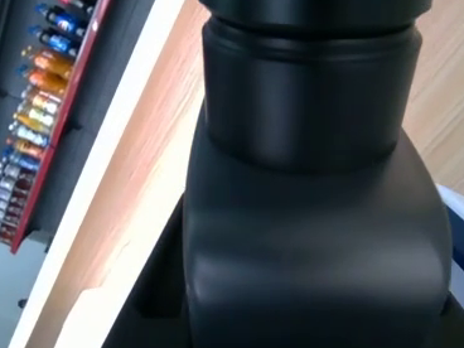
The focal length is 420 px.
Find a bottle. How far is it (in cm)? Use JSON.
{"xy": [49, 35], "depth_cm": 170.4}
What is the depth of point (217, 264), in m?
0.06
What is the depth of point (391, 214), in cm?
6.0
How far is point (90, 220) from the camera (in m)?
0.44
